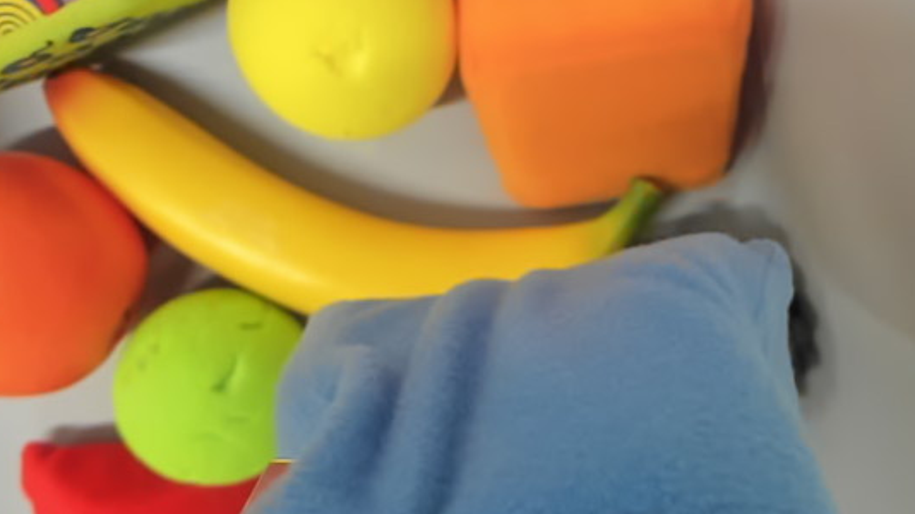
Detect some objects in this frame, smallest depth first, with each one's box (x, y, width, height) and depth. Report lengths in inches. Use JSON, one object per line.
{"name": "green lime", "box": [113, 290, 189, 195], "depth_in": 9.9}
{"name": "yellow banana", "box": [46, 70, 615, 242], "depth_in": 10.2}
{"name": "black fuzzy object", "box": [634, 202, 187, 192], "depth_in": 11.1}

